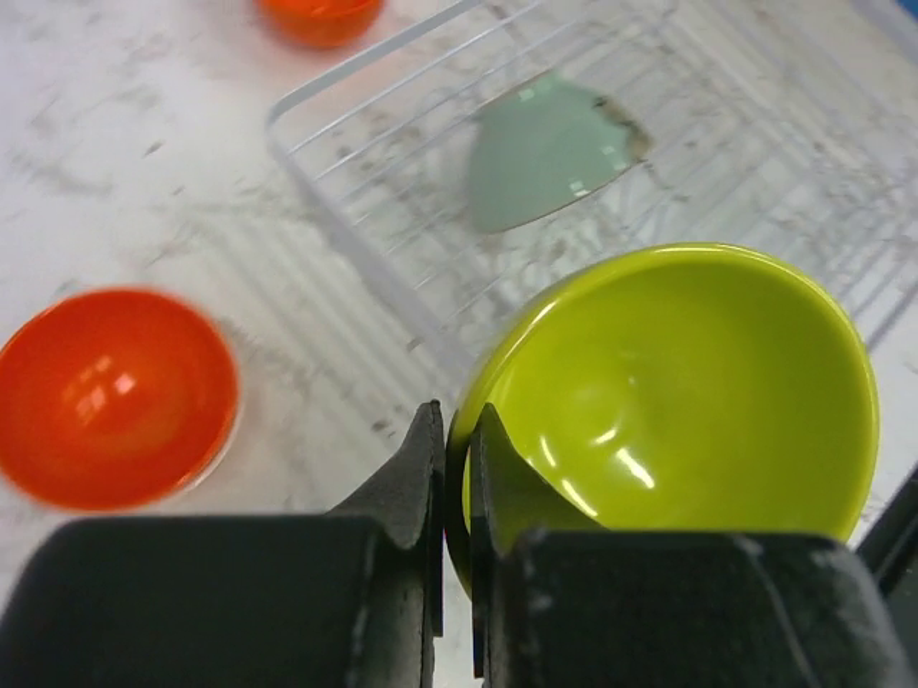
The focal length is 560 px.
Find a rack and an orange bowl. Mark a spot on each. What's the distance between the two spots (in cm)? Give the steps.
Rack: pixel (776, 158), depth ≈ 48.7 cm
Orange bowl: pixel (310, 22), depth ≈ 38.1 cm
Difference across the image ≈ 38.2 cm
Depth difference = 48.7 - 38.1 = 10.6 cm
Distance = √(difference across the image² + depth difference²) = √(38.2² + 10.6²) = 39.6 cm
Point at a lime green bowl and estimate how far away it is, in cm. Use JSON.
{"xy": [686, 387], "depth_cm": 16.4}
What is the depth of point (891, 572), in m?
0.391
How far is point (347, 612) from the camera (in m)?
0.033
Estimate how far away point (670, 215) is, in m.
0.448
